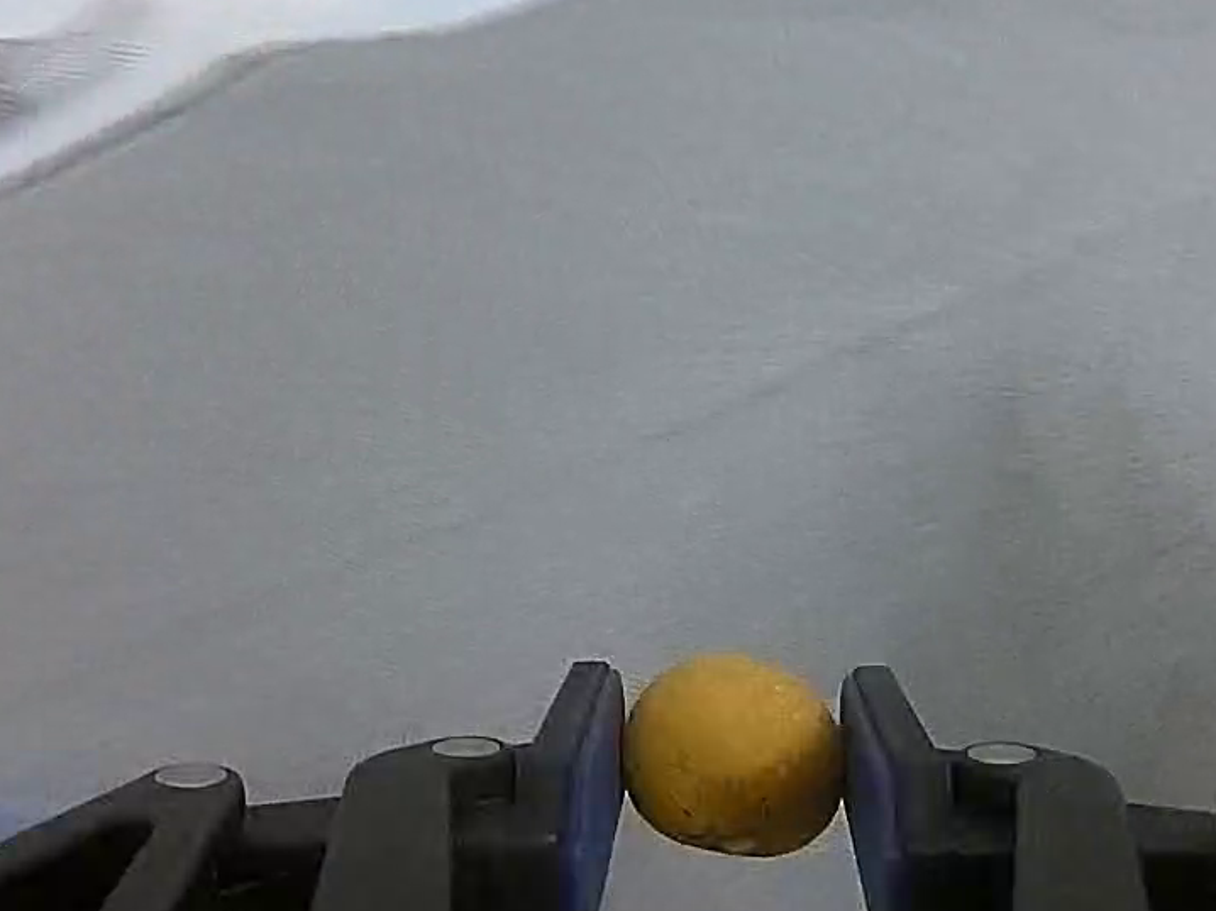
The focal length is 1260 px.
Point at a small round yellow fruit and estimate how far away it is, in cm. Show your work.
Location: (734, 745)
Edge pixels: (733, 654), (733, 852)
Size in pixels = 852 - 654 = 198 px
Real size ≈ 2.1 cm
Depth = focal length × real size / size in pixels = 1260 × 2.1 / 198 = 13.4 cm
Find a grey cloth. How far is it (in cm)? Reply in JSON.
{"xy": [1033, 280], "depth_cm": 37.6}
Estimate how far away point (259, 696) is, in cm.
29.3
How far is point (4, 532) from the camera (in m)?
0.318
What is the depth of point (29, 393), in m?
0.348
